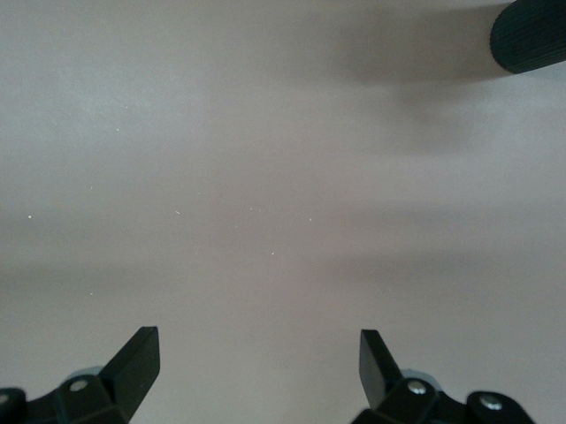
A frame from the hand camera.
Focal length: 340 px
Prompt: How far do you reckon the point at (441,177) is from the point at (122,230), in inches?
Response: It's about 19.3 inches.

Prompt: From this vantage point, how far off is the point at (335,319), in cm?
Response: The point at (335,319) sits about 55.8 centimeters away.

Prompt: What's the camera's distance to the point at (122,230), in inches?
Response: It's 20.4 inches away.

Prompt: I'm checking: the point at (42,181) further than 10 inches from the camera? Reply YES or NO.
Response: YES

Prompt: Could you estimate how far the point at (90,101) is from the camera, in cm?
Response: Roughly 47.7 centimeters.

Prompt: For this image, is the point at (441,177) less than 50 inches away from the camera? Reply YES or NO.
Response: YES

